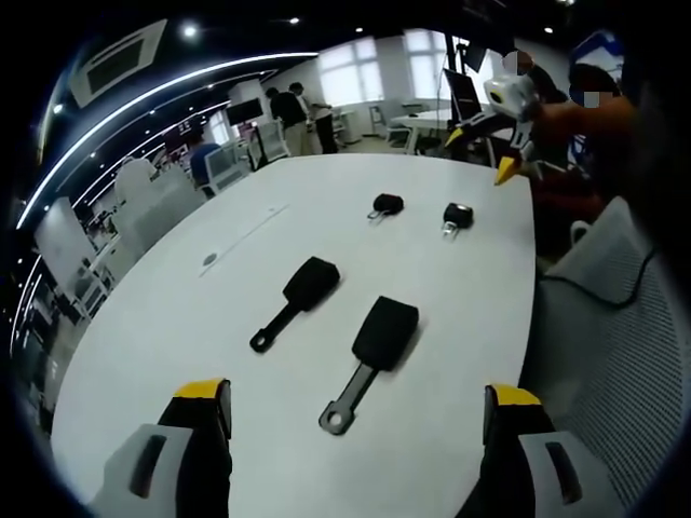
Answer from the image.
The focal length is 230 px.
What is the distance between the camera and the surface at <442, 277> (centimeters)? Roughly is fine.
29 centimeters.
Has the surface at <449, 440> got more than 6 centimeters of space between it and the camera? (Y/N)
Y.
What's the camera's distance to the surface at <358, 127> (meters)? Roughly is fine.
I'd estimate 3.95 meters.
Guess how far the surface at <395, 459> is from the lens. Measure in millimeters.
I'd estimate 153 millimeters.
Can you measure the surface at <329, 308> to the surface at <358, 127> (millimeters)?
I'd say 4768 millimeters.
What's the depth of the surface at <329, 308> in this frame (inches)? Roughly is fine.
Maybe 11 inches.
